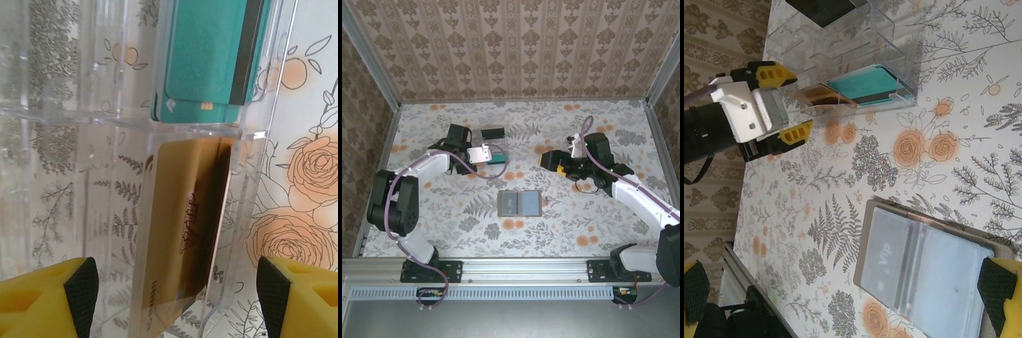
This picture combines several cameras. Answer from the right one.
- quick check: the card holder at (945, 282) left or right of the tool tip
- I'd say right.
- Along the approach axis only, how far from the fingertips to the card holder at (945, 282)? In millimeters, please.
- Roughly 103 millimeters ahead of the tips.
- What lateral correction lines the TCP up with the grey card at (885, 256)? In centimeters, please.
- About 4.7 centimeters to the right, I think.
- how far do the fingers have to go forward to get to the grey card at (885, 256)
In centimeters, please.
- Estimated 15.7 centimeters.
